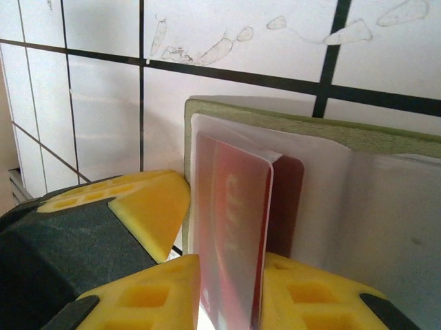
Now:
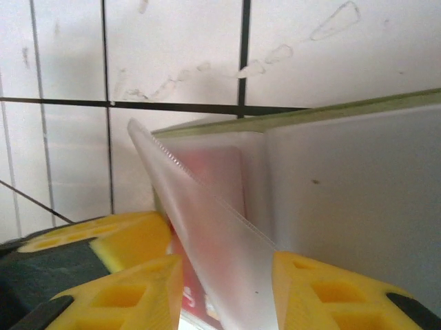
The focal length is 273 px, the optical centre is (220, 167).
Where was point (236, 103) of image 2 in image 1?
[319, 80]
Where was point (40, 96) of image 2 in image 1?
[65, 45]
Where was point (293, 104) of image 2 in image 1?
[412, 91]
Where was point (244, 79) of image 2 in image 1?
[338, 47]
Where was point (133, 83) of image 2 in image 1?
[175, 38]
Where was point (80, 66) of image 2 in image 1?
[110, 11]
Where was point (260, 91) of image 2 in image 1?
[360, 67]
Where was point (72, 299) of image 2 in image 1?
on the gripper
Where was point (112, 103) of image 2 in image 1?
[147, 61]
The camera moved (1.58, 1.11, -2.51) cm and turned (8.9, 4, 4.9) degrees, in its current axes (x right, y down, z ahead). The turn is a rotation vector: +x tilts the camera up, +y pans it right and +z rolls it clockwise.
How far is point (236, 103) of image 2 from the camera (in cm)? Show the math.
Same point in image 1: (319, 80)
Lens distortion: small
With the camera's turn undone = (319, 80) rotated by (-8.9, -4, -4.9) degrees = (289, 119)
Shift in x = 289 - 236 = 53 px
Pixels from centre = 289 - 220 = 69 px
Depth = (focal length * move right - pixels from centre * move ahead) / shift = (273 * 1.58 - 69 * (-2.51)) / 53 = (431.34 - (-173.19)) / 53 = 604.53 / 53 = 11.4 cm
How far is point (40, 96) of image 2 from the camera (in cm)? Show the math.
Same point in image 1: (65, 45)
Lens distortion: small
With the camera's turn undone = (65, 45) rotated by (-8.9, -4, -4.9) degrees = (40, 103)
Shift in y = 103 - 96 = 7 px, too small to triangulate
Depth: about 22.8 cm
